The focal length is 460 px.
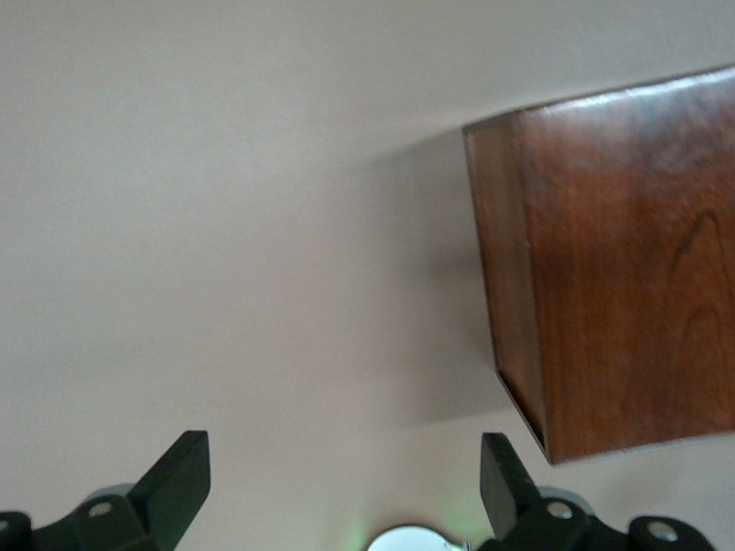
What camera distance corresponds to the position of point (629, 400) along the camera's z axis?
43.7 centimetres

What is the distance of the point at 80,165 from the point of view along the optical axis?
1.950 ft

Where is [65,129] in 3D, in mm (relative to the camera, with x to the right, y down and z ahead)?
(-380, -184, 584)

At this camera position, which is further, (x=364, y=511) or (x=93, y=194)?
(x=364, y=511)

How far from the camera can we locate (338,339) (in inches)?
25.56

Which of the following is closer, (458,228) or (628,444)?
(628,444)

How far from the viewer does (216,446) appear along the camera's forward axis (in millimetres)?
691

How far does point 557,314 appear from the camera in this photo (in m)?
0.416

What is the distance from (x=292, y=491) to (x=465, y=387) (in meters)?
0.315

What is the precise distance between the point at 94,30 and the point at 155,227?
240 mm

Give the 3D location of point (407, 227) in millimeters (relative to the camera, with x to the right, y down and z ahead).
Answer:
(53, -63, 611)

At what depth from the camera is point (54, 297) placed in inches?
25.05

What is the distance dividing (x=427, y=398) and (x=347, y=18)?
0.513m

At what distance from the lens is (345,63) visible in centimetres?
56.4

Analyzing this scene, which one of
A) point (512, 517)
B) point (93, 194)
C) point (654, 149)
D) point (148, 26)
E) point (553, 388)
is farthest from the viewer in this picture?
point (93, 194)

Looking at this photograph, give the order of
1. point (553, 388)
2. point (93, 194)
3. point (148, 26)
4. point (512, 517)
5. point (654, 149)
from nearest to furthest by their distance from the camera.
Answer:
point (512, 517) → point (654, 149) → point (553, 388) → point (148, 26) → point (93, 194)

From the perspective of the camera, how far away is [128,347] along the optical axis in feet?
2.143

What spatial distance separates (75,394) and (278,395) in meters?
0.296

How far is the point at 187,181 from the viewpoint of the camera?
598 millimetres

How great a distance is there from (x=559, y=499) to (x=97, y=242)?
0.659 meters

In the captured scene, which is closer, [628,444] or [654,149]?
[654,149]

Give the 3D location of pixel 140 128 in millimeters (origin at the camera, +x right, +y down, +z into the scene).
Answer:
(-285, -185, 583)

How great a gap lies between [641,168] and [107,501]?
42.8 cm
